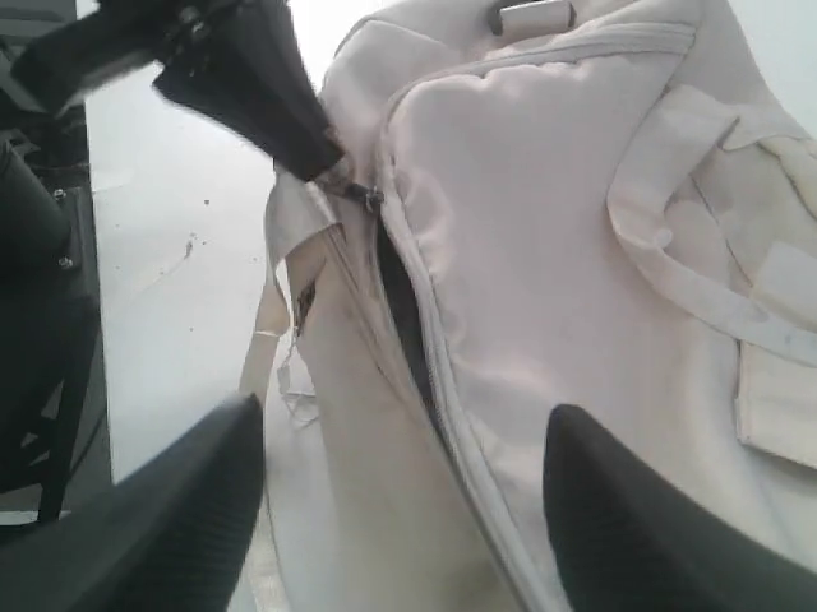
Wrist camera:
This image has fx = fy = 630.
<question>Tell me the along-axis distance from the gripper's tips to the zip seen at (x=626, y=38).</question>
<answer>0.273 metres</answer>
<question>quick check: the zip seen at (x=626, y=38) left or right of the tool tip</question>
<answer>right</answer>
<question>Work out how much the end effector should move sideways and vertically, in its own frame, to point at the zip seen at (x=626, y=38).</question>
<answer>right by 0.125 metres, up by 0.074 metres</answer>
